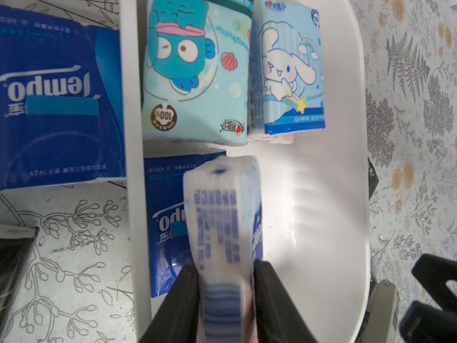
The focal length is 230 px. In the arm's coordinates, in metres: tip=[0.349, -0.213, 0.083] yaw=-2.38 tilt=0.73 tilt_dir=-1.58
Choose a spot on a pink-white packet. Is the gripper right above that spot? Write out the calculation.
Pink-white packet: pixel (225, 213)
Spot straight below the gripper: (223, 272)
Gap right in the picture: about -0.009 m
Gap up in the picture: about 0.028 m
Picture right, in the arm's axes = (cos(yaw), sin(yaw)) = (cos(-2.38), sin(-2.38)) = (-0.724, -0.690)
Picture up, in the arm's axes = (-sin(yaw), cos(yaw)) = (0.690, -0.724)
Move = gap right * picture right + gap up * picture up = -0.009 * (-0.724, -0.690) + 0.028 * (0.690, -0.724) = (0.026, -0.014) m
New position = tip + move = (0.349, -0.213) + (0.026, -0.014) = (0.375, -0.227) m
Length of the move = sqrt(0.026^2 + (-0.014)^2) = 0.030 m
Lined up (within 0.02 m)? 0.030 >= 0.02, so no
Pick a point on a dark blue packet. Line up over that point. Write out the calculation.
Dark blue packet: pixel (166, 213)
Spot straight below the gripper: (223, 272)
Gap right in the picture: about -0.012 m
Gap up in the picture: about 0.017 m
Picture right, in the arm's axes = (cos(yaw), sin(yaw)) = (cos(-2.38), sin(-2.38)) = (-0.724, -0.690)
Picture up, in the arm's axes = (-sin(yaw), cos(yaw)) = (0.690, -0.724)
Move = gap right * picture right + gap up * picture up = -0.012 * (-0.724, -0.690) + 0.017 * (0.690, -0.724) = (0.020, -0.004) m
New position = tip + move = (0.349, -0.213) + (0.020, -0.004) = (0.369, -0.217) m
Length of the move = sqrt(0.020^2 + (-0.004)^2) = 0.02040 m
Lined up to begin with (within 0.02 m)? 0.02040 >= 0.02, so no
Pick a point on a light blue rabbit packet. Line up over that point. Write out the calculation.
Light blue rabbit packet: pixel (286, 65)
Spot straight below the gripper: (223, 272)
Gap right in the picture: about 0.047 m
Gap up in the picture: about 0.094 m
Picture right, in the arm's axes = (cos(yaw), sin(yaw)) = (cos(-2.38), sin(-2.38)) = (-0.724, -0.690)
Picture up, in the arm's axes = (-sin(yaw), cos(yaw)) = (0.690, -0.724)
Move = gap right * picture right + gap up * picture up = 0.047 * (-0.724, -0.690) + 0.094 * (0.690, -0.724) = (0.031, -0.100) m
New position = tip + move = (0.349, -0.213) + (0.031, -0.100) = (0.380, -0.313) m
Length of the move = sqrt(0.031^2 + (-0.100)^2) = 0.105 m
Lined up to begin with (within 0.02 m)? 0.105 >= 0.02, so no
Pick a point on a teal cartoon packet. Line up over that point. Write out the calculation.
Teal cartoon packet: pixel (193, 58)
Spot straight below the gripper: (223, 272)
Gap right in the picture: about -0.009 m
Gap up in the picture: about 0.087 m
Picture right, in the arm's axes = (cos(yaw), sin(yaw)) = (cos(-2.38), sin(-2.38)) = (-0.724, -0.690)
Picture up, in the arm's axes = (-sin(yaw), cos(yaw)) = (0.690, -0.724)
Move = gap right * picture right + gap up * picture up = -0.009 * (-0.724, -0.690) + 0.087 * (0.690, -0.724) = (0.067, -0.057) m
New position = tip + move = (0.349, -0.213) + (0.067, -0.057) = (0.416, -0.270) m
Length of the move = sqrt(0.067^2 + (-0.057)^2) = 0.088 m
Lined up to begin with (within 0.02 m)? 0.088 >= 0.02, so no
